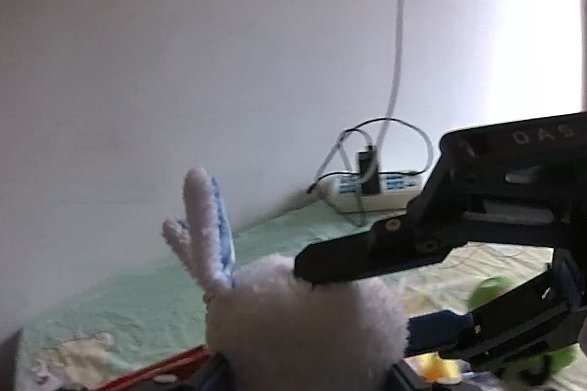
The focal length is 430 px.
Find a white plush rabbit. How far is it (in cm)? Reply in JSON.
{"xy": [307, 353], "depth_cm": 12.3}
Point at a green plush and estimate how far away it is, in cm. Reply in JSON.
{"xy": [534, 371], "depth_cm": 36.9}
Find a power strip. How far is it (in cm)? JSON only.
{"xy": [396, 190], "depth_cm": 70.5}
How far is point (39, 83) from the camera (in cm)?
46.6
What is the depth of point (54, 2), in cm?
42.6
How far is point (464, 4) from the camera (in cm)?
76.6
